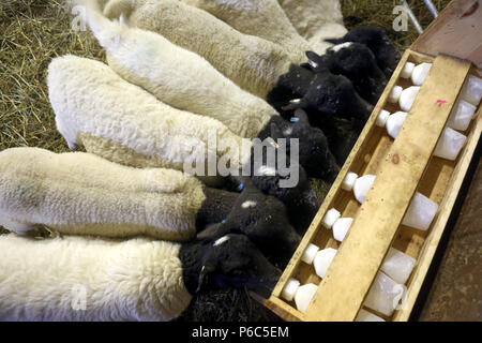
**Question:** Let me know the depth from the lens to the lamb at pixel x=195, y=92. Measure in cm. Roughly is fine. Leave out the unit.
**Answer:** 197

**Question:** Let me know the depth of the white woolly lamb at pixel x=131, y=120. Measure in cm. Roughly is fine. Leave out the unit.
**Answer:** 186

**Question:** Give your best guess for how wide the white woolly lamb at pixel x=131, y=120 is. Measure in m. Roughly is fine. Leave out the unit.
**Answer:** 0.26

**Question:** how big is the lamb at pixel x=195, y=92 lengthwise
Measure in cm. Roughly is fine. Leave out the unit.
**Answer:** 104

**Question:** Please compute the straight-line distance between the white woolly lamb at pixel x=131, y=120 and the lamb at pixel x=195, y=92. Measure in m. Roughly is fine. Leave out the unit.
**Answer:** 0.26

